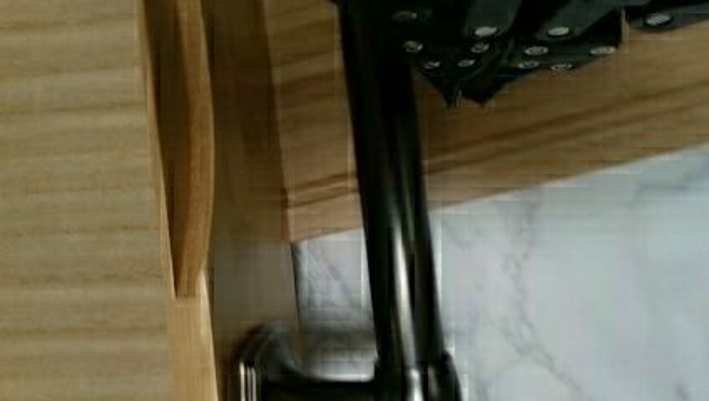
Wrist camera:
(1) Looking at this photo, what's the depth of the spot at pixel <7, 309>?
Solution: about 9.3in
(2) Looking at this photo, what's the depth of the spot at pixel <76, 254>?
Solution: about 9.2in
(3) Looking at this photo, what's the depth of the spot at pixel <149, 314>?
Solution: about 9.0in
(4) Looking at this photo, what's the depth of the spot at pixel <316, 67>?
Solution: about 9.1in
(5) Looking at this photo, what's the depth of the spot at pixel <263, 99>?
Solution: about 8.4in
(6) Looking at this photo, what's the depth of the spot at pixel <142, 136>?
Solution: about 9.1in
